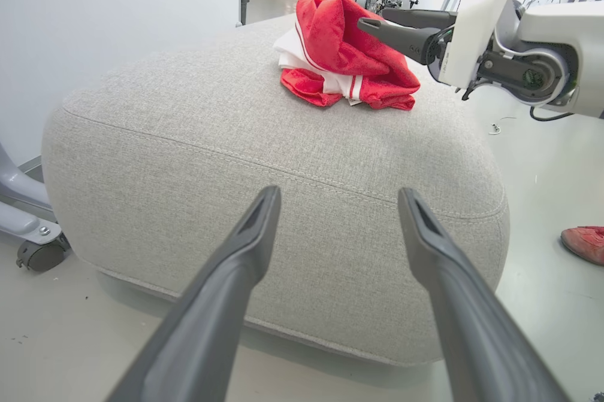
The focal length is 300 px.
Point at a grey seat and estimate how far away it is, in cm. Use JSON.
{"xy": [216, 142], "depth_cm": 28.5}
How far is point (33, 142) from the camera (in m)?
0.568
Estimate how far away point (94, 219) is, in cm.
32.4
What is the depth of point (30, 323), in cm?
40.8
